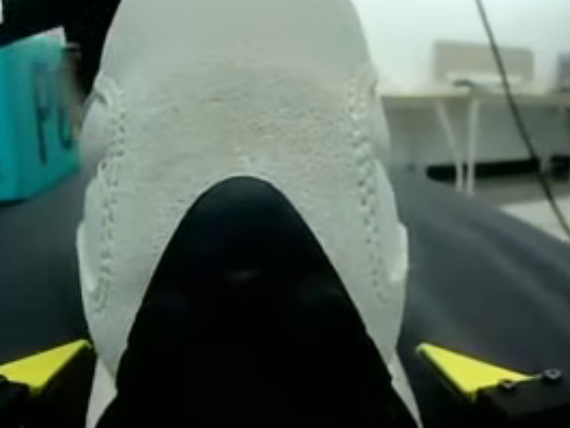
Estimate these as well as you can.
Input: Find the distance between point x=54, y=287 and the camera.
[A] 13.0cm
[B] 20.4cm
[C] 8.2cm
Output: [B]
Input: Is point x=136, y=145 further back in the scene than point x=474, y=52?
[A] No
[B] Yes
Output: [A]
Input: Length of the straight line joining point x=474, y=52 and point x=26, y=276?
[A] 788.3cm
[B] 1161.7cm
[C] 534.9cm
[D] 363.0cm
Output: [D]
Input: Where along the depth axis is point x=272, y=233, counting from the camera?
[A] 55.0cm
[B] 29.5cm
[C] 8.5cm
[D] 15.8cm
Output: [C]
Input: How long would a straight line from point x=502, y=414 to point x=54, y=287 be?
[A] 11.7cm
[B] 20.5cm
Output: [B]
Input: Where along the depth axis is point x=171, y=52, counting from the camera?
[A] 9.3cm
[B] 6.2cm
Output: [A]
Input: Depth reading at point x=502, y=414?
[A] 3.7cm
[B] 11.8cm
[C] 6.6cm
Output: [C]
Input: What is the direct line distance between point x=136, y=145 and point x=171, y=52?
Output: 2.2cm
